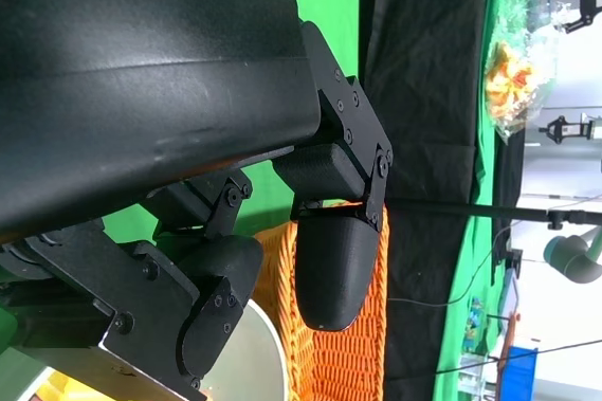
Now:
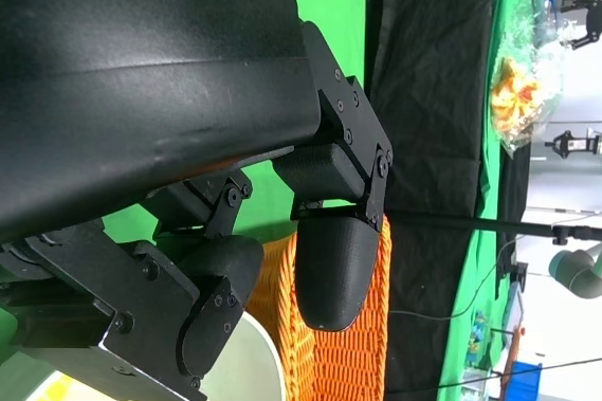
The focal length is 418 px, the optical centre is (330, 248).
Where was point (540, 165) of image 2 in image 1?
[534, 151]
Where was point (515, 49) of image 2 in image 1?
[509, 33]
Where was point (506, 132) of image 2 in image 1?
[500, 118]
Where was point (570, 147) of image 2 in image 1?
[564, 132]
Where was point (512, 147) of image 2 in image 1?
[507, 133]
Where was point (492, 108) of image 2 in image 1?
[486, 94]
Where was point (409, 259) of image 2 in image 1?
[406, 247]
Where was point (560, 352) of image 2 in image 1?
[555, 337]
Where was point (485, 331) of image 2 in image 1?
[481, 317]
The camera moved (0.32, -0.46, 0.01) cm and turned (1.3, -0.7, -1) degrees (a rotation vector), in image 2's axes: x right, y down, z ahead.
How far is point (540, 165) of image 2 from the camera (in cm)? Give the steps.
Match in image 1: (534, 151)
Lens distortion: small
Corrected for the turn = (534, 151) rotated by (-1.3, 0.7, 1) degrees = (541, 164)
Shift in x = 541 - 540 = 1 px, too small to triangulate
Estimated depth ≈ 149.4 cm
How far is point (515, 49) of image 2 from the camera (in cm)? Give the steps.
Match in image 1: (509, 33)
Lens distortion: small
Corrected for the turn = (509, 33) rotated by (-1.3, 0.7, 1) degrees = (517, 47)
Shift in x = 517 - 515 = 2 px, too small to triangulate
Estimated depth ≈ 78.6 cm
